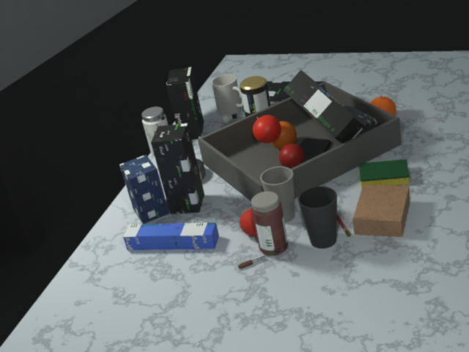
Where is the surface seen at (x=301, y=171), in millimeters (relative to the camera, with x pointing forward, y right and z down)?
(1768, 153, -11)

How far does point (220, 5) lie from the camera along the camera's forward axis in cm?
565.2

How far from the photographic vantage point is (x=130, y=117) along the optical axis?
4.386 metres

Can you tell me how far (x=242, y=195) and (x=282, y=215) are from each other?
0.856ft

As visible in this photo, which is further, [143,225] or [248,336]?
[143,225]

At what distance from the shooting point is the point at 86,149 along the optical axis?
13.641 ft

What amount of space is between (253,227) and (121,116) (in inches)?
113.00

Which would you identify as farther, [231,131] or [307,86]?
[231,131]

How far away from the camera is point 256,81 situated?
209.0 cm

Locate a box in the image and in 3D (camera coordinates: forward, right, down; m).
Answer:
(171, 236), at (1.688, -0.136, 0.131)

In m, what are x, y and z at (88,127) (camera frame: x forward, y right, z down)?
(4.380, -0.825, -0.275)

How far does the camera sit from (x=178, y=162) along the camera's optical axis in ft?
5.710

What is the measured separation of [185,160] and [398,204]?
474mm

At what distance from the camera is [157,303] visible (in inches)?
61.69

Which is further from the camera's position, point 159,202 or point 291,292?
point 159,202

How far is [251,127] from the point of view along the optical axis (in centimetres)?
201.7

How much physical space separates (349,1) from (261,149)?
3528 mm

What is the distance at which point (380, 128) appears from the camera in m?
1.844
